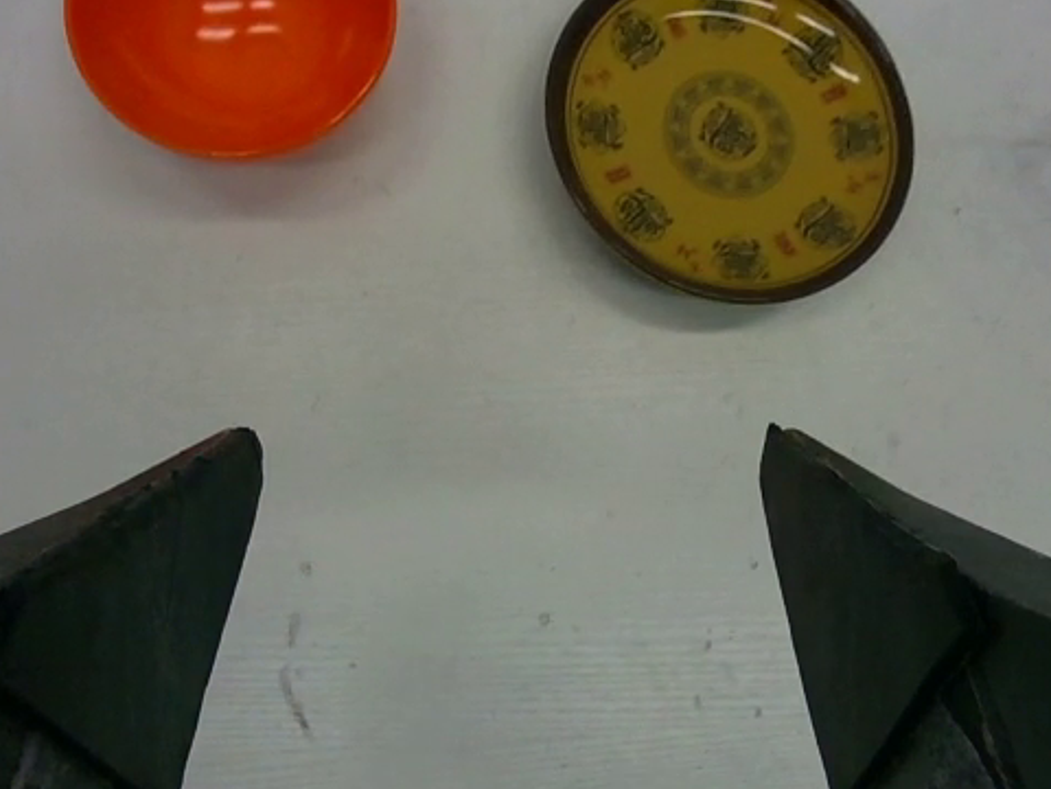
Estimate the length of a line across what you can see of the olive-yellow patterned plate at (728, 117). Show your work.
True size ~ 15.0 cm
Opposite edges: (548, 126), (909, 126)
Size in pixels = 909 - 548 = 361 px
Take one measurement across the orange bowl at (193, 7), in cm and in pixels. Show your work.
True size ~ 11.2 cm
Opposite edges: (64, 7), (395, 7)
Size in pixels = 395 - 64 = 331 px
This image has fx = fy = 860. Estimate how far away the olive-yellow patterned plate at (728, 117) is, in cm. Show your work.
Depth = focal length * true size / size in pixels = 860 * 15.0 / 361 = 35.7 cm
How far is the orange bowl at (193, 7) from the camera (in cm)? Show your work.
Depth = focal length * true size / size in pixels = 860 * 11.2 / 331 = 29.1 cm
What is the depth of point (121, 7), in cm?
30.3
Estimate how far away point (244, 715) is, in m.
0.313
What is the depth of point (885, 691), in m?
0.098
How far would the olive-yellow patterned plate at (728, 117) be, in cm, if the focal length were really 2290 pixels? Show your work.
Depth = focal length * true size / size in pixels = 2290 * 15.0 / 361 = 95.2 cm
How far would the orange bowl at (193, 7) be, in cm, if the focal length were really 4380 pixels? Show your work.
Depth = focal length * true size / size in pixels = 4380 * 11.2 / 331 = 148.2 cm
